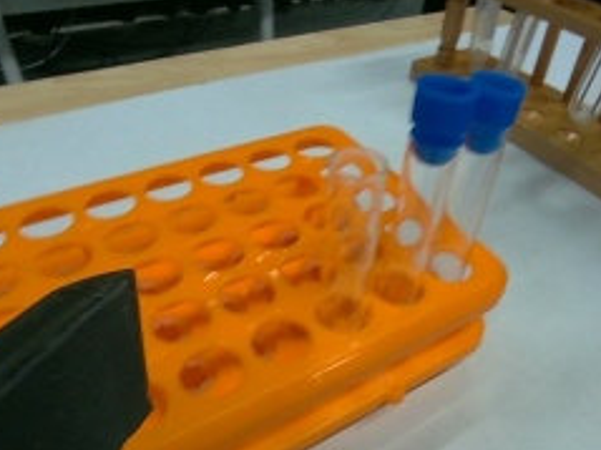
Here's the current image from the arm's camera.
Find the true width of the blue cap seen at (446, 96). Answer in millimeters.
15 millimeters
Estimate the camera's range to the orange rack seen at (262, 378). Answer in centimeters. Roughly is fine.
15 centimeters
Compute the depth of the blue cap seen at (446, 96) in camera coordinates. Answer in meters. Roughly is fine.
0.13 meters
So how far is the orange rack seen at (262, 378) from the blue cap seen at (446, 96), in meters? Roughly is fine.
0.09 meters
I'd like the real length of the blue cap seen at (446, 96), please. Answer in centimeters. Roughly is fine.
2 centimeters
